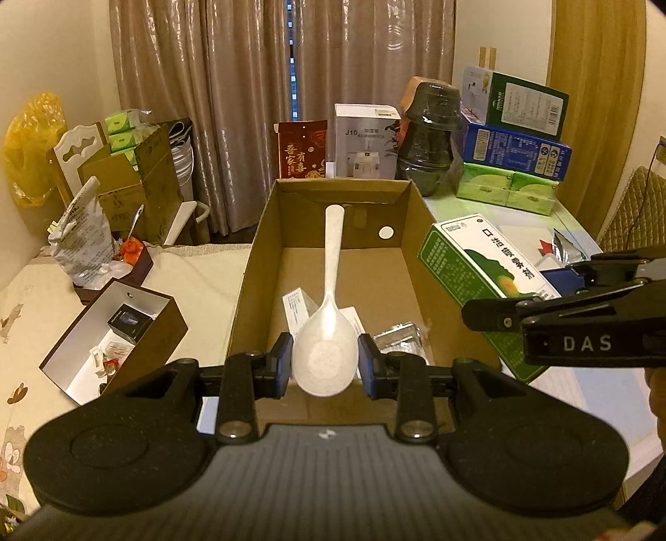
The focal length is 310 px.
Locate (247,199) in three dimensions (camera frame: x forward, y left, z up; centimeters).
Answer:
(176.3, 46.7, 38.7)

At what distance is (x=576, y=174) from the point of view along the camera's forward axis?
2.563 feet

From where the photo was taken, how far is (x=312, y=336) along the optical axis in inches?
6.27

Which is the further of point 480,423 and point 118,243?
point 118,243

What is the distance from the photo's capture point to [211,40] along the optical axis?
1169mm

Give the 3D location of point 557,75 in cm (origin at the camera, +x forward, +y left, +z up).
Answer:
(58.5, -66.8, 55.0)

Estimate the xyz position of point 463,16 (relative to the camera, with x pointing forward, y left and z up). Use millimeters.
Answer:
(998, -635, 1165)

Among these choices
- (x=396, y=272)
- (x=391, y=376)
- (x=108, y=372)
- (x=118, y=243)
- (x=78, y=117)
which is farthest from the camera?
(x=78, y=117)

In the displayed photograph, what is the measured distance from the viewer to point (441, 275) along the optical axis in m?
0.190

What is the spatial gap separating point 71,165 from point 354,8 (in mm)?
1442

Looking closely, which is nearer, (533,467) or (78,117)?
(533,467)

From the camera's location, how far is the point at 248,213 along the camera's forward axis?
1.822 metres

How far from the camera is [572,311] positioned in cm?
9.2

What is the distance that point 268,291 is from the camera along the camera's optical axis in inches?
15.71

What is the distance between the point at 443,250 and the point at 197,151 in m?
1.635

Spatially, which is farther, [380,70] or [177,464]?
[380,70]

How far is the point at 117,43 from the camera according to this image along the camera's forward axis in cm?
109.5

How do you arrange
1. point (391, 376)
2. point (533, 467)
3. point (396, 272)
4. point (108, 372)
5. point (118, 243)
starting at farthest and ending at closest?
point (118, 243), point (108, 372), point (396, 272), point (391, 376), point (533, 467)

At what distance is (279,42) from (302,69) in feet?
0.617

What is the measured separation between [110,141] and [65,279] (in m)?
0.626

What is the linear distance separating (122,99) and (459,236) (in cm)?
193.8

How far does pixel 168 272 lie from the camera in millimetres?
891

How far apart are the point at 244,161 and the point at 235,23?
78.3 cm
